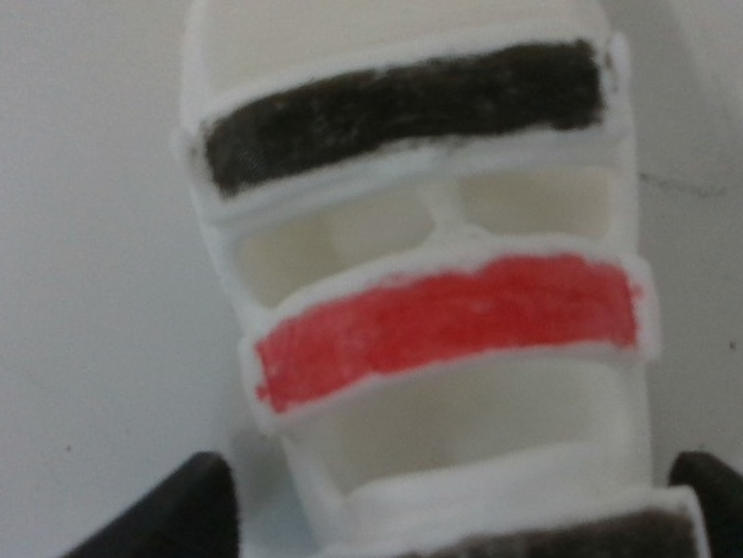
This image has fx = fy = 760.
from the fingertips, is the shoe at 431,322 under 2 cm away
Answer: No
